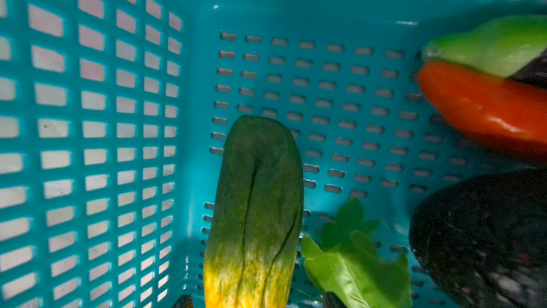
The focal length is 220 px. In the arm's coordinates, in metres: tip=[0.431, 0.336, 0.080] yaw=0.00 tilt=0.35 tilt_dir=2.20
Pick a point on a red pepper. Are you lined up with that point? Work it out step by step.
Red pepper: at (503, 113)
Spot straight below the gripper: (258, 284)
Offset right in the picture ≈ 0.100 m
Offset up in the picture ≈ 0.077 m
Picture right, in the arm's axes = (cos(yaw), sin(yaw)) = (cos(0.00), sin(0.00)) = (1.000, 0.000)
Picture up, in the arm's axes = (-sin(yaw), cos(yaw)) = (0.000, 1.000)
Move = offset right × picture right + offset up × picture up = 0.100 × (1.000, 0.000) + 0.077 × (0.000, 1.000) = (0.100, 0.077) m
Target = tip + move = (0.431, 0.336) + (0.100, 0.077) = (0.531, 0.413) m
Distance to move = √(0.100² + 0.077²) = 0.126 m
Lined up (within 0.02 m)? 0.126 ≥ 0.02, so no
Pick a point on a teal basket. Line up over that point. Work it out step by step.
Teal basket: at (102, 78)
Spot straight below the gripper: (258, 284)
Offset right in the picture ≈ -0.060 m
Offset up in the picture ≈ 0.089 m
Picture right, in the arm's axes = (cos(yaw), sin(yaw)) = (cos(0.00), sin(0.00)) = (1.000, 0.000)
Picture up, in the arm's axes = (-sin(yaw), cos(yaw)) = (0.000, 1.000)
Move = offset right × picture right + offset up × picture up = -0.060 × (1.000, 0.000) + 0.089 × (0.000, 1.000) = (-0.060, 0.089) m
Target = tip + move = (0.431, 0.336) + (-0.060, 0.089) = (0.371, 0.425) m
Distance to move = √((-0.060)² + 0.089²) = 0.107 m
Lined up before moving (within 0.02 m)? 0.107 ≥ 0.02, so no
